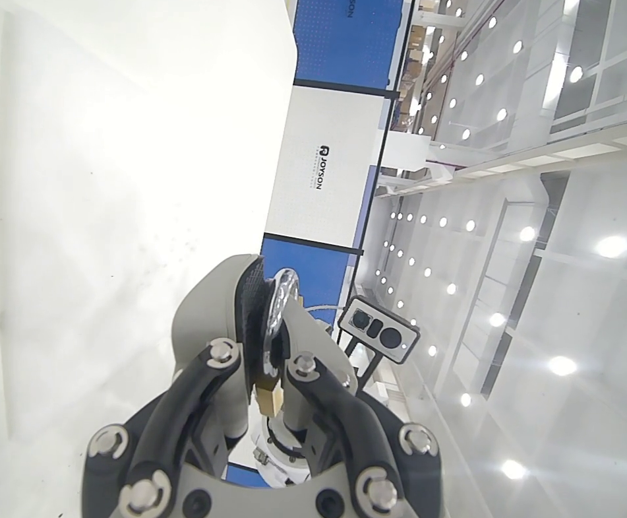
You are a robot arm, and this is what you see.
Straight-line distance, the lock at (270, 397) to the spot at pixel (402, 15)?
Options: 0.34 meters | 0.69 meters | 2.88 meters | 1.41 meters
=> 2.88 meters
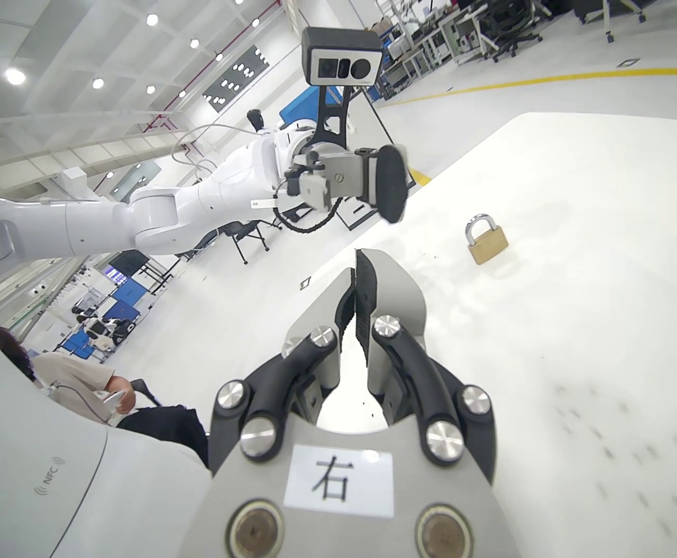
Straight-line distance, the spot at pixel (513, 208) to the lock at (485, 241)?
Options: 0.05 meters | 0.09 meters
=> 0.09 meters
